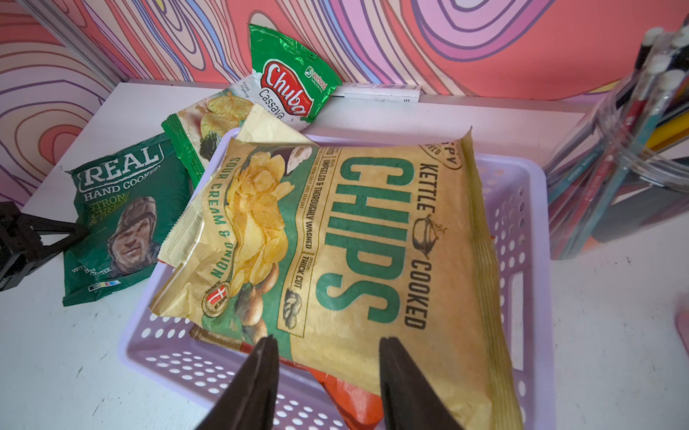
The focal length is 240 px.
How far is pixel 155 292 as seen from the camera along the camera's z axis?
24.3cm

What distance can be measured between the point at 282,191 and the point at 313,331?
10.5cm

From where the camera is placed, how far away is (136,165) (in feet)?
1.293

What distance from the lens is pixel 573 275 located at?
25.0 cm

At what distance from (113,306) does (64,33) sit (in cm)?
55.3

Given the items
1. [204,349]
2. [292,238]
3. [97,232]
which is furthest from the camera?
[97,232]

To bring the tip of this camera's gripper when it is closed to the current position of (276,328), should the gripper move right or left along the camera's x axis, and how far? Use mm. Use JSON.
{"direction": "left", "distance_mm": 43}

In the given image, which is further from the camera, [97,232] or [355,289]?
[97,232]

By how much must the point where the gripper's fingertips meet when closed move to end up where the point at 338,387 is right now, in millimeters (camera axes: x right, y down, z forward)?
(3, 89, 112)

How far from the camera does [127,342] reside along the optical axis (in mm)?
226

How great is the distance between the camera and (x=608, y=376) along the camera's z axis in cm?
21.5

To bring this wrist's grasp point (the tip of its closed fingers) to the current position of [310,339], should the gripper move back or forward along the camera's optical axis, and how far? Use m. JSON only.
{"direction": "forward", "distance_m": 0.072}

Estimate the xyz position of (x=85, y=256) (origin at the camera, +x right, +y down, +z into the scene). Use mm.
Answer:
(-358, 56, 348)

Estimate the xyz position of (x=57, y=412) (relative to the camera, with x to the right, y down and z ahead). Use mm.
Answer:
(-328, 219, 285)

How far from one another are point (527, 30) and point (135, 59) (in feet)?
2.403

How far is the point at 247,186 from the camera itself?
8.54 inches

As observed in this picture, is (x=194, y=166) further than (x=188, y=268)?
Yes

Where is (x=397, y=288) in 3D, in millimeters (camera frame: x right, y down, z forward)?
(42, 45, 159)

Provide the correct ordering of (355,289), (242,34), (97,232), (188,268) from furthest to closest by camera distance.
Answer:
(242,34) → (97,232) → (188,268) → (355,289)

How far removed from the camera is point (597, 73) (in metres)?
0.307

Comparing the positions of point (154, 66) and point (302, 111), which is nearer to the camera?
point (302, 111)

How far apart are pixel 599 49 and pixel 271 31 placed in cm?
44.1

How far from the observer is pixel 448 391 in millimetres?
140

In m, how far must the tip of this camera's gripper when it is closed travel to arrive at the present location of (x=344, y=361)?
0.075

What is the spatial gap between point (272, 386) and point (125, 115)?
62.7 centimetres

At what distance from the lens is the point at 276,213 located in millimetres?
200

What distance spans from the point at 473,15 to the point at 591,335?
1.161 ft
